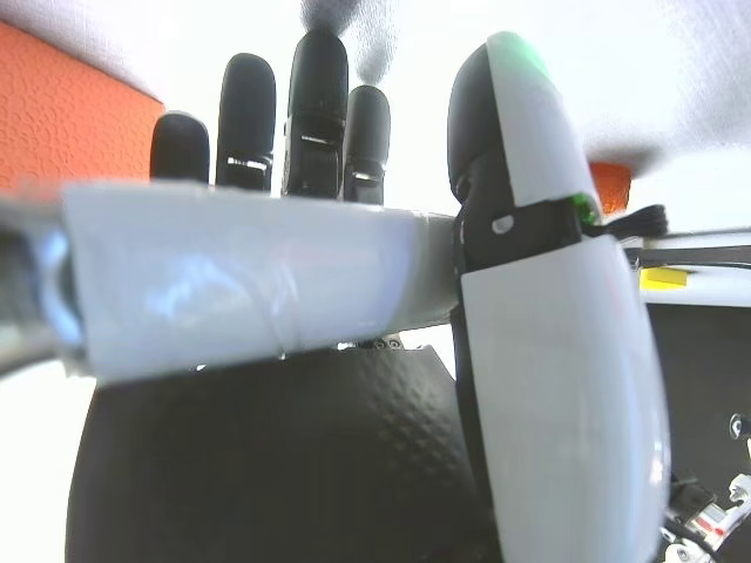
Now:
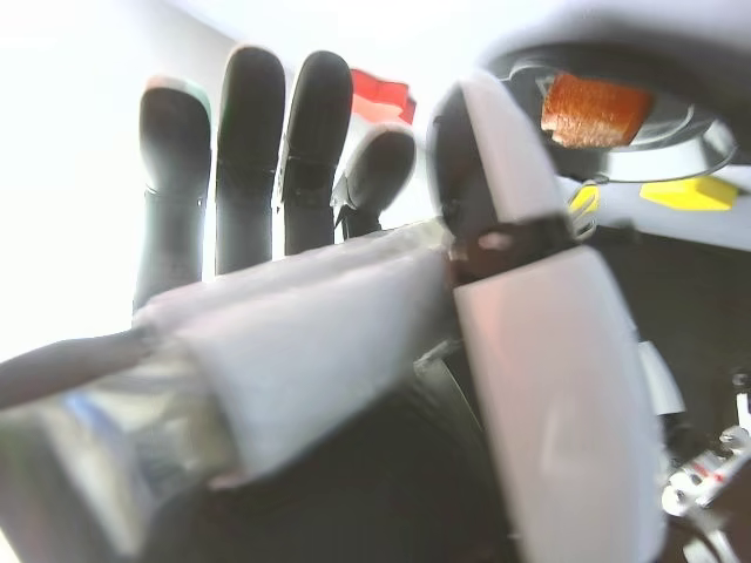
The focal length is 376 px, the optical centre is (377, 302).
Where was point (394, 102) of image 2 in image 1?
hidden
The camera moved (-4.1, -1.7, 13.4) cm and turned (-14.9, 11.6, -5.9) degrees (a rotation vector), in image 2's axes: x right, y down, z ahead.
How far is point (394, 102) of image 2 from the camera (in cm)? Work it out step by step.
Same point in image 1: hidden, so can't triangulate
Depth by eye ≈ 25.3 cm
